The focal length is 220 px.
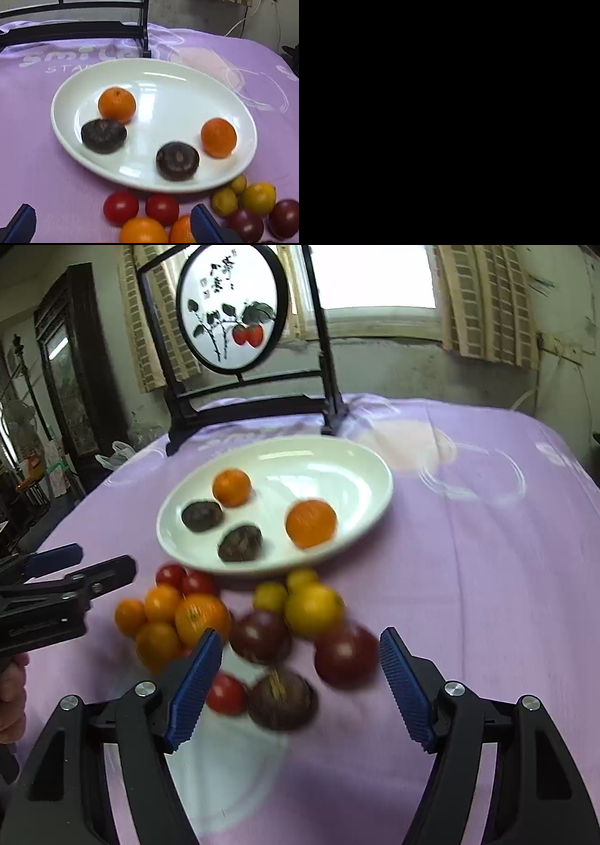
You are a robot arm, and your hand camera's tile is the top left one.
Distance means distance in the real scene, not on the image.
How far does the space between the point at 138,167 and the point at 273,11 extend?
4.297ft

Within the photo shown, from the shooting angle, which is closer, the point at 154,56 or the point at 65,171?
the point at 65,171

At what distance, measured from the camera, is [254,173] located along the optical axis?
249mm

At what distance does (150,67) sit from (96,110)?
0.420ft

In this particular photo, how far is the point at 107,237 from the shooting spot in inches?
6.57

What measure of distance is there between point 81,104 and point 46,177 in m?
0.115

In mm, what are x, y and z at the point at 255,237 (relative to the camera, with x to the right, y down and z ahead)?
(98, 96, 160)

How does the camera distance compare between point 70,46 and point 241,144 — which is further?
point 70,46

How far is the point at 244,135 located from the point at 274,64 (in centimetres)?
38.1

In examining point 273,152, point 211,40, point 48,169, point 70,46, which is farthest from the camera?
point 211,40

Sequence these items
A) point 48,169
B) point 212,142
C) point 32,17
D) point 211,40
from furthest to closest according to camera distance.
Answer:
point 32,17 → point 211,40 → point 212,142 → point 48,169

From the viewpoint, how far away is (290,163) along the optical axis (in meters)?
0.270

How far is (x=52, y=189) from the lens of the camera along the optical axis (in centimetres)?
19.2

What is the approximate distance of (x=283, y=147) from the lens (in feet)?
0.957

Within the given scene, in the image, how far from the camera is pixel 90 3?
39.0 centimetres

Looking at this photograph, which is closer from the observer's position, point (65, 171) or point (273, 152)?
point (65, 171)

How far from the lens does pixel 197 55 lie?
46.0 centimetres

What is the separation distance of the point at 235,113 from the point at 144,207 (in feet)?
0.622

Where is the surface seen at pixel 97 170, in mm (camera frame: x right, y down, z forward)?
(-42, 40, 176)

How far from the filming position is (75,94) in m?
0.283

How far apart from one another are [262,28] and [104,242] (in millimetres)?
1331

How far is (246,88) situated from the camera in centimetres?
39.2

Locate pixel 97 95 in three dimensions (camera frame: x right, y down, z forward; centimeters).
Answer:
(-7.2, -3.7, 30.3)
